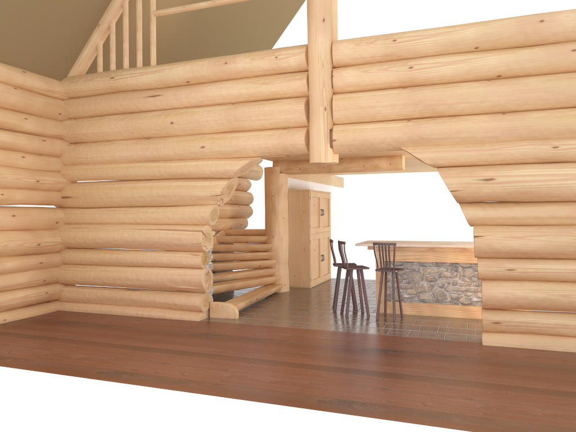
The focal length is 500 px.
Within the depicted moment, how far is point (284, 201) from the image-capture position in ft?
38.3

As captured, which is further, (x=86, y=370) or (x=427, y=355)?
(x=427, y=355)

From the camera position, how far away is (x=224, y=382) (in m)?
5.38

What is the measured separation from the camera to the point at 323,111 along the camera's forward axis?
25.1ft

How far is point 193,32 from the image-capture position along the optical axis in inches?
454

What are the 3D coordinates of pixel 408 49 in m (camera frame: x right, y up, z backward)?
(1.76, 2.43, -7.30)

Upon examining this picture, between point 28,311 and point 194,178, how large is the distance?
3.83m

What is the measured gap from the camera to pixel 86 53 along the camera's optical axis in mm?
9500

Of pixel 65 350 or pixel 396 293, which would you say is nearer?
pixel 65 350

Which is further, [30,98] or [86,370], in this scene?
[30,98]

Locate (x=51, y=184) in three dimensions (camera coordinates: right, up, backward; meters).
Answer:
(-4.41, 0.58, -9.31)

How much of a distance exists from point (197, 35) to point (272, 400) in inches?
368

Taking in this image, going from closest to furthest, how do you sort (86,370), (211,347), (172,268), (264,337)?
1. (86,370)
2. (211,347)
3. (264,337)
4. (172,268)

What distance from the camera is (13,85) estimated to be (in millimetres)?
8597

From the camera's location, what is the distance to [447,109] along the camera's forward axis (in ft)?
23.3

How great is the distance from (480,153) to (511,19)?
187cm

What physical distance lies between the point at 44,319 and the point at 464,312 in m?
7.26

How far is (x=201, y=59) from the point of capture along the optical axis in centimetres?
856

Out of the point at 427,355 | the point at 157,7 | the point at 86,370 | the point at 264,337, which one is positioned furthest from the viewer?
the point at 157,7

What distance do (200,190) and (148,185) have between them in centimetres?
107

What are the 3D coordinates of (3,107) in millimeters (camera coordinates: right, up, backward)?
(-4827, 1844, -8451)

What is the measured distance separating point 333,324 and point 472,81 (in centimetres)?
427

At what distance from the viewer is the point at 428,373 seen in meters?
5.61
